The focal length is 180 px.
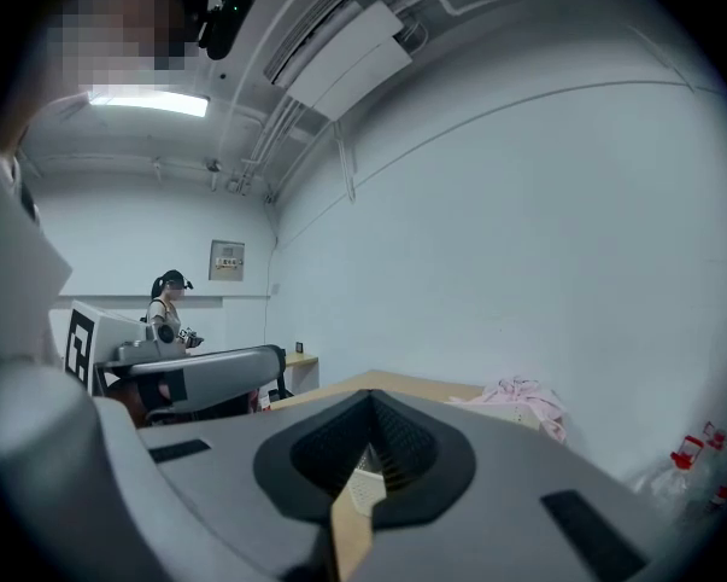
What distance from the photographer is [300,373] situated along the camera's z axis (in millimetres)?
2085

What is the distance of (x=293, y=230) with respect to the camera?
2291 millimetres

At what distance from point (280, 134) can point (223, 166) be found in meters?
0.941

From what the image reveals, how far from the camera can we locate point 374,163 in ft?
4.232

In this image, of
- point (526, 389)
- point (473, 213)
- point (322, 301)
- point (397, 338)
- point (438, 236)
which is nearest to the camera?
point (526, 389)

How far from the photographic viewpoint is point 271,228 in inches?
108.34

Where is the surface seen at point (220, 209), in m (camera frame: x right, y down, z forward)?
(-2.133, -1.219, 2.207)

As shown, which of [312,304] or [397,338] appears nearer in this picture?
[397,338]

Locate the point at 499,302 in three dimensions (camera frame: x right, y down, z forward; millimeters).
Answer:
(619, 49, 711)

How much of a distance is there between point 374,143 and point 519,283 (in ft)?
4.961

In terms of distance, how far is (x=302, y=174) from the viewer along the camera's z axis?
7.198 feet

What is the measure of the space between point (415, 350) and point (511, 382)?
608mm

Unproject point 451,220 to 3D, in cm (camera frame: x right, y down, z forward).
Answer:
(46.7, -38.0, 88.4)

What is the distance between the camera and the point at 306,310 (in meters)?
1.947

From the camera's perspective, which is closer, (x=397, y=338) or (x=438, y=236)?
(x=438, y=236)

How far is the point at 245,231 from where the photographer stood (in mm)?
2470

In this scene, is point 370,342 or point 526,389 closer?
point 526,389

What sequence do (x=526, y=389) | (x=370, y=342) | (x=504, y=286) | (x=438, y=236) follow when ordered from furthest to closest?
(x=370, y=342) > (x=438, y=236) > (x=504, y=286) > (x=526, y=389)

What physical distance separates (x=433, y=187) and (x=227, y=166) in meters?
2.699

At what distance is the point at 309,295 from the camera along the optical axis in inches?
75.51

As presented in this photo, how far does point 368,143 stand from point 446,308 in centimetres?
152.6

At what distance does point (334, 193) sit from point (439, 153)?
1.040 metres

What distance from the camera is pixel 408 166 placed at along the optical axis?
1.075m
